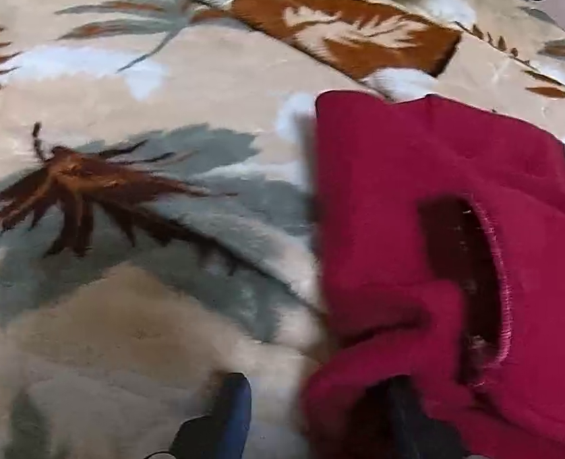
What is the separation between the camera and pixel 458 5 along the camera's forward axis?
355mm

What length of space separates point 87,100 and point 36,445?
0.163 meters

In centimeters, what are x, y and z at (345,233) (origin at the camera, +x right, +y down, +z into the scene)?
(2.1, 0.1, 13.7)

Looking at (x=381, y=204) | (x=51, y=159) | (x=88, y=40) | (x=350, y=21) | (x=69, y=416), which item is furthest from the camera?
(x=350, y=21)

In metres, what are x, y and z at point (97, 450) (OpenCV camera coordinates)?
(-0.054, 0.060, 0.098)

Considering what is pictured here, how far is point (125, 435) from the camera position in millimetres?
102

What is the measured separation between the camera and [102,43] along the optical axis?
22.3 cm

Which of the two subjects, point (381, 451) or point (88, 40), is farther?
point (88, 40)

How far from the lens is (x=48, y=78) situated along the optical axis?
197mm

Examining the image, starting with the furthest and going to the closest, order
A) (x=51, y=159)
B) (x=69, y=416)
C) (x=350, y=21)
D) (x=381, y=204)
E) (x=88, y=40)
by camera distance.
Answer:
1. (x=350, y=21)
2. (x=88, y=40)
3. (x=51, y=159)
4. (x=381, y=204)
5. (x=69, y=416)

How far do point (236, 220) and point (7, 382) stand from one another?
3.82 inches

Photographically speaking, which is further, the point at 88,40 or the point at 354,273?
the point at 88,40

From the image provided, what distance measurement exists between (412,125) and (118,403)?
0.153 metres

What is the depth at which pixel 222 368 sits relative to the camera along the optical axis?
0.118 metres

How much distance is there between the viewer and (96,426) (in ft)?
0.334

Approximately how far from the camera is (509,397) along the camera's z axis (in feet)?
0.342

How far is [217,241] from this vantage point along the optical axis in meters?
0.146

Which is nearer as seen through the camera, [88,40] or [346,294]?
[346,294]

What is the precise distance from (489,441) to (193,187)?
0.465ft

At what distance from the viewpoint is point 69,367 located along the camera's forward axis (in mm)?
111

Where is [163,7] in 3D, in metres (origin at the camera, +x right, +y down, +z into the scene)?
(-0.083, -0.155, 0.250)

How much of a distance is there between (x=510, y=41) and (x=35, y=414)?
1.541ft

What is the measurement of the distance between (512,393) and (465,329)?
0.026m
